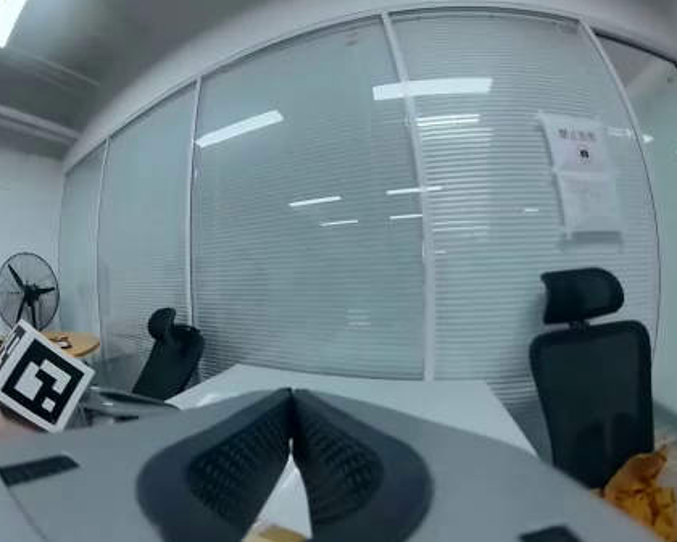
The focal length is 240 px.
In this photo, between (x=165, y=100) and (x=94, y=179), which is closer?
(x=165, y=100)

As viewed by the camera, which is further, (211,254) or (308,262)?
(211,254)

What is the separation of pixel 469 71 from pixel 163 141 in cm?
164.8

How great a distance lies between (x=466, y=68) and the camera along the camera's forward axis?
0.810 metres

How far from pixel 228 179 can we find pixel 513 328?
1.327 meters

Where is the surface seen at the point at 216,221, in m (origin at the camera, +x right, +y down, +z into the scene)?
(-0.567, -0.235, 1.034)

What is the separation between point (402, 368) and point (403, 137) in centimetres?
86.1

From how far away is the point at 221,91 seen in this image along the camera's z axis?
1045 mm

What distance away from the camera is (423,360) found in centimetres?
85.2

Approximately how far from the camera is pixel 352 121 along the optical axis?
0.906 meters

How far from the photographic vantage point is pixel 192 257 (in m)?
1.064

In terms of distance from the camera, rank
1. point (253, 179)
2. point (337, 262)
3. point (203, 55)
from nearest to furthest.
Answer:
point (337, 262) → point (253, 179) → point (203, 55)

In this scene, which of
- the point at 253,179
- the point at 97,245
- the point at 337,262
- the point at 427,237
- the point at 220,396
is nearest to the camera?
the point at 220,396

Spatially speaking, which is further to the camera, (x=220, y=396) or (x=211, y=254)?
(x=211, y=254)

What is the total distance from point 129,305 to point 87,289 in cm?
70.2

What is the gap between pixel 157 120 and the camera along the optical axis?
45.42 inches

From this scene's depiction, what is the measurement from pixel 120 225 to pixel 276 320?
132.5cm

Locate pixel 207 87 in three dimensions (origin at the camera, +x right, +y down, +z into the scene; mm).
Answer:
(-721, -1075, 1071)

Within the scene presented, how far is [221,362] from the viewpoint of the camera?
3.366ft

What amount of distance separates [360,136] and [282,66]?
23.49 inches

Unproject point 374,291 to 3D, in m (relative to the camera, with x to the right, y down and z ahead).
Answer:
(0.133, 0.073, 0.890)

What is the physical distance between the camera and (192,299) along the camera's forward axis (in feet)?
3.482

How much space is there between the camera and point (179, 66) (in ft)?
3.672
